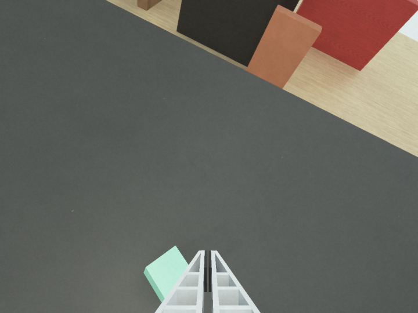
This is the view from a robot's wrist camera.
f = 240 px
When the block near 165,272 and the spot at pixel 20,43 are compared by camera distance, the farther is the spot at pixel 20,43.
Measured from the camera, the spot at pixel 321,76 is 230 centimetres away.
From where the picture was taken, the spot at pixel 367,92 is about 238 centimetres away.
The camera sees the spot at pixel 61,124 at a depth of 31 centimetres.
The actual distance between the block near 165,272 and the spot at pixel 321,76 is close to 250 centimetres.
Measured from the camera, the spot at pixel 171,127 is 36 centimetres away.
